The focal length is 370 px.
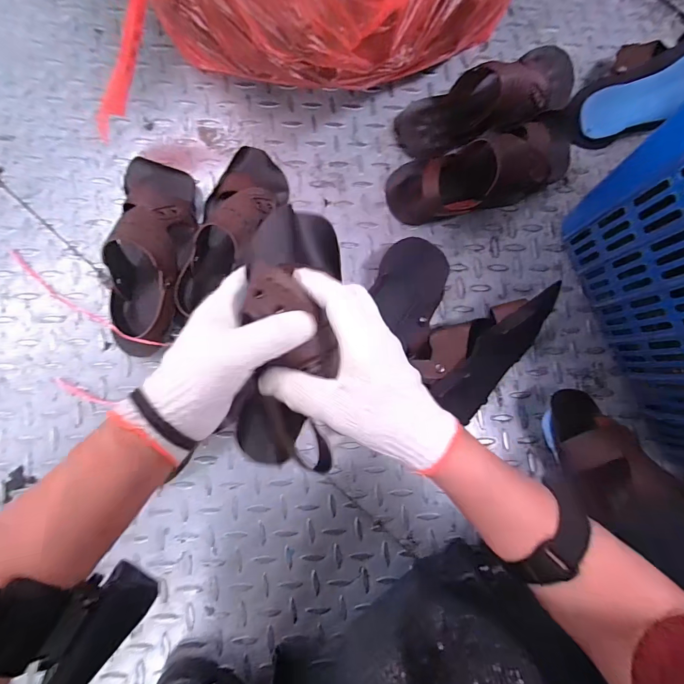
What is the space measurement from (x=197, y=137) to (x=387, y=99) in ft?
0.95

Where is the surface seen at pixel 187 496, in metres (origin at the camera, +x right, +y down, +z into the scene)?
(-0.198, 0.198, 0.475)

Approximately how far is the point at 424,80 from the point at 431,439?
56.7 centimetres

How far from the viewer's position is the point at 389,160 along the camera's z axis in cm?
55.3

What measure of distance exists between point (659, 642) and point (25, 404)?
653mm

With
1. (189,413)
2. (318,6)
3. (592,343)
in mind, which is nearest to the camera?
(189,413)

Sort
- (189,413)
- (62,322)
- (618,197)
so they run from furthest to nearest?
(62,322)
(618,197)
(189,413)

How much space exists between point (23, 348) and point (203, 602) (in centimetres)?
40.0

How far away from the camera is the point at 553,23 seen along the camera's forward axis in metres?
0.60

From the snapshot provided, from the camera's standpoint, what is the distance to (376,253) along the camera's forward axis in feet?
1.75

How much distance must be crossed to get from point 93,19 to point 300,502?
775 mm

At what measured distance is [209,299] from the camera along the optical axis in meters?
0.26

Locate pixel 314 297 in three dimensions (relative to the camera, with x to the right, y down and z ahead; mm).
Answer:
(-19, -31, 262)

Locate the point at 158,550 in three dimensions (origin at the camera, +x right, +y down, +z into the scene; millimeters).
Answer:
(-228, 259, 462)

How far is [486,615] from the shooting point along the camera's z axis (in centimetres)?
37.3

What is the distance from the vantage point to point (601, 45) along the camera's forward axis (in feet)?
1.97

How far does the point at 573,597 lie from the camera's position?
25.3cm

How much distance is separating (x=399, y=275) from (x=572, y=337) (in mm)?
279

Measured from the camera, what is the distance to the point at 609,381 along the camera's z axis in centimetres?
53.4

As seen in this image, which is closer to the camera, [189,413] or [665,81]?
[189,413]

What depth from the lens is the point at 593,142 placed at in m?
0.57
